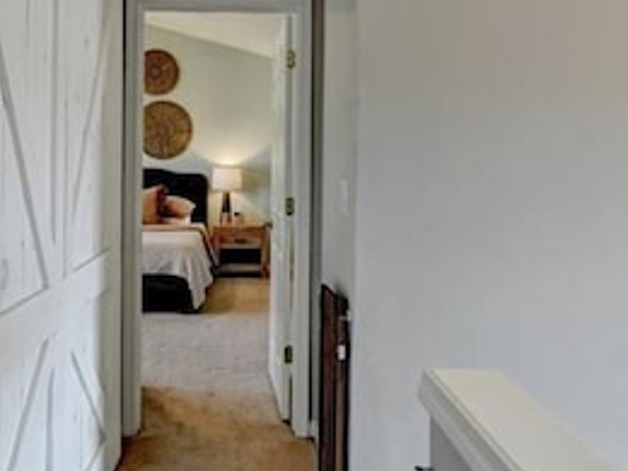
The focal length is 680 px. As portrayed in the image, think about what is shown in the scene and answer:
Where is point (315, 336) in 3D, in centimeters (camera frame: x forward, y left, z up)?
(314, 0, -45)

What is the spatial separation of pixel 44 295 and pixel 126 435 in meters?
1.52

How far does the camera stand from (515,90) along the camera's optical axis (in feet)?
7.03

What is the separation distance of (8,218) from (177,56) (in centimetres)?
641

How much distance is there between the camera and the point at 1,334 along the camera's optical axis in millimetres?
1517

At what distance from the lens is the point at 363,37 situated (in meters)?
2.08

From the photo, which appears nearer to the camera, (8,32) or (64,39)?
(8,32)

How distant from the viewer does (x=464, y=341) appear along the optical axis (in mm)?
2200

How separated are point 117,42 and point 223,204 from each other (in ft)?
16.4

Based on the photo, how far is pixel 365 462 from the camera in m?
2.23

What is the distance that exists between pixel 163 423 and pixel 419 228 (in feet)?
6.04

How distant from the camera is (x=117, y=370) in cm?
290

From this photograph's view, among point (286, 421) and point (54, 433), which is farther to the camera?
point (286, 421)

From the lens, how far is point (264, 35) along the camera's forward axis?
253 inches

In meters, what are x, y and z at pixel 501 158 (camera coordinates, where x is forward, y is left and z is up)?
(2.16, -0.59, 0.25)

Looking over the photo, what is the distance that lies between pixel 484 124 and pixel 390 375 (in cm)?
85

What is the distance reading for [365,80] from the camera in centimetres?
209

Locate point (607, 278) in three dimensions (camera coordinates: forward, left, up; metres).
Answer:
(2.22, -0.93, -0.13)

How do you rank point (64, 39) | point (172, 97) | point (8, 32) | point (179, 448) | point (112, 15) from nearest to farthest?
1. point (8, 32)
2. point (64, 39)
3. point (112, 15)
4. point (179, 448)
5. point (172, 97)

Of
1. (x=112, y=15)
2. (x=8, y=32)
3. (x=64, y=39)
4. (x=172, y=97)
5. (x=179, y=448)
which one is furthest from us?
(x=172, y=97)

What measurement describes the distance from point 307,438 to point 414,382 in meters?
1.16

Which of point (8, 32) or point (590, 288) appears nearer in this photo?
point (8, 32)

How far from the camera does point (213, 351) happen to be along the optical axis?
4.64m
